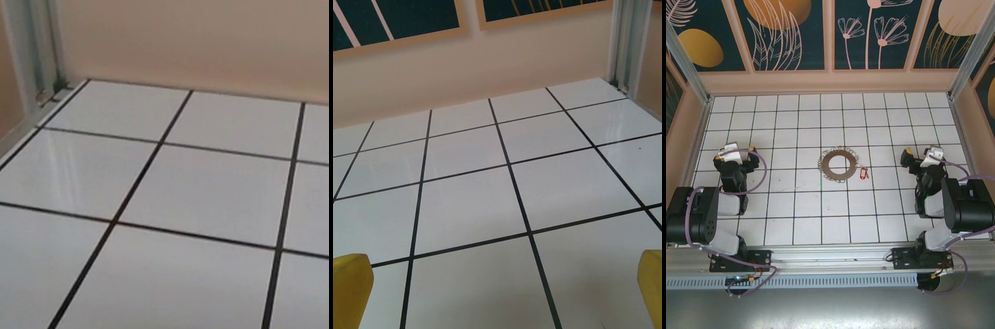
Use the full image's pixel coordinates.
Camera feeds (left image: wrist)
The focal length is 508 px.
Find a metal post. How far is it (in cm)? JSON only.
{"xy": [31, 5], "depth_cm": 47.0}
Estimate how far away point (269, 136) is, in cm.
39.5
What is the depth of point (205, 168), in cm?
35.8
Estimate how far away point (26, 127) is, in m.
0.41
